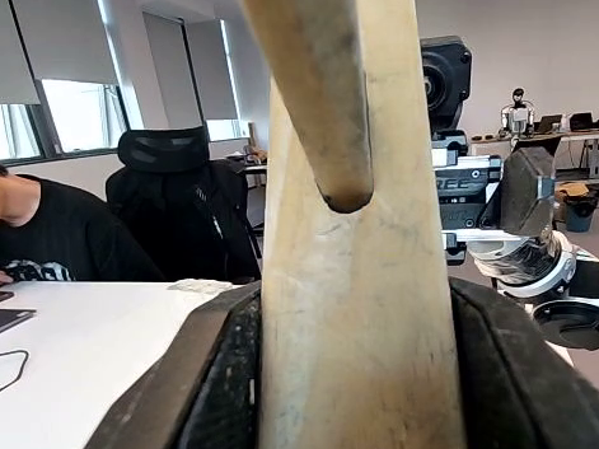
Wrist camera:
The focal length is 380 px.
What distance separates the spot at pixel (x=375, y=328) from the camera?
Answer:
69 mm
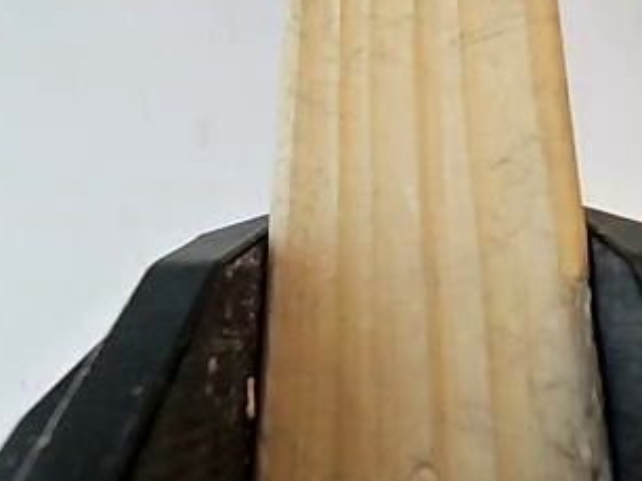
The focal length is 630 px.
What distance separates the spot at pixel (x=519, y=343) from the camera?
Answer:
74 mm
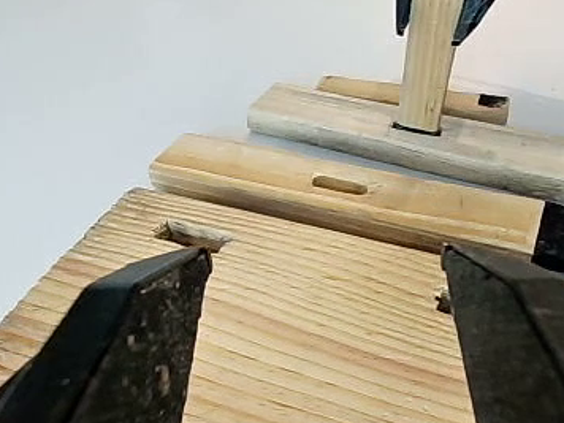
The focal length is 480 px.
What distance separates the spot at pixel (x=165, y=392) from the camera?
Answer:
76 mm
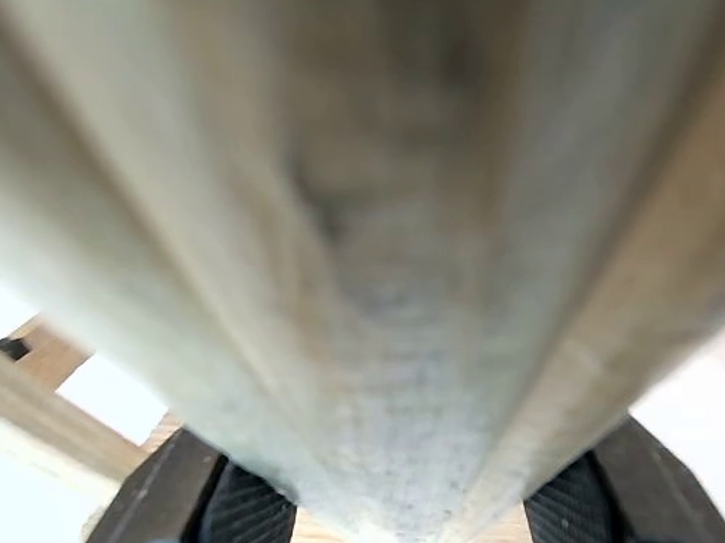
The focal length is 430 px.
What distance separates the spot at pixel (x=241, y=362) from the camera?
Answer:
51 mm
